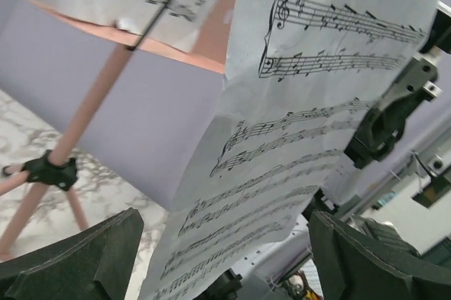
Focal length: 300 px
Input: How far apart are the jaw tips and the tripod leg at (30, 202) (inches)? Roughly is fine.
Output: It's 15 in.
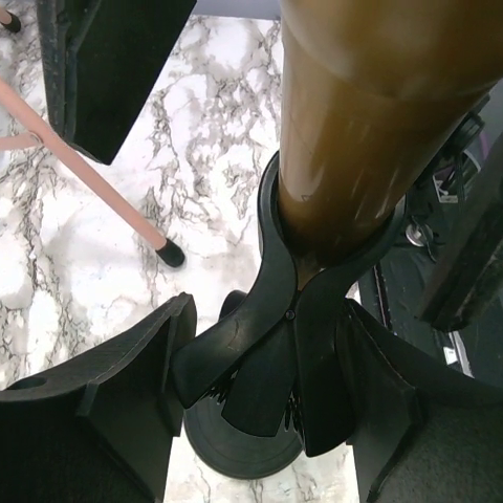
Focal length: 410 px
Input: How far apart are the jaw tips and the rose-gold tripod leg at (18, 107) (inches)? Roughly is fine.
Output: It's 10 in.
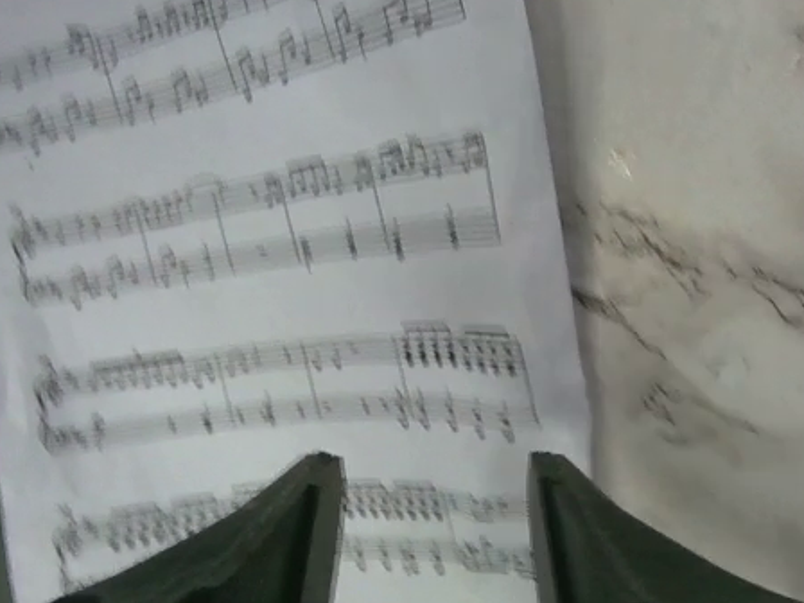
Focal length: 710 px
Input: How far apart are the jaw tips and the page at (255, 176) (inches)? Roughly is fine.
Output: It's 4 in.
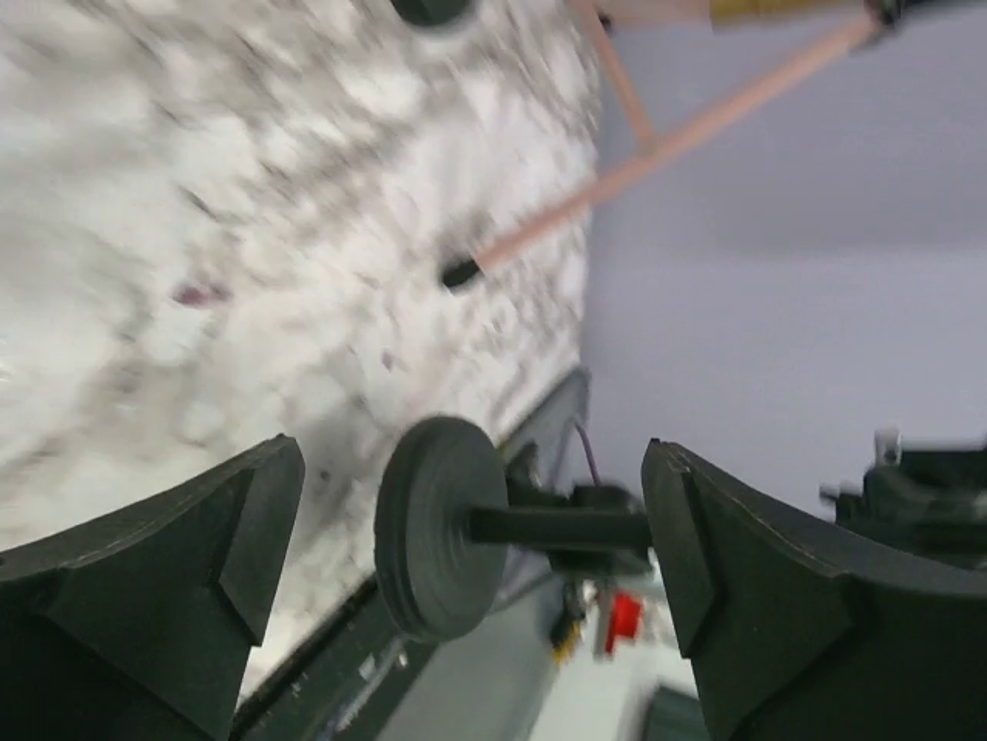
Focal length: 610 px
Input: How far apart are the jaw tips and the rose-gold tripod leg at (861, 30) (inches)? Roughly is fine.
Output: It's 15 in.
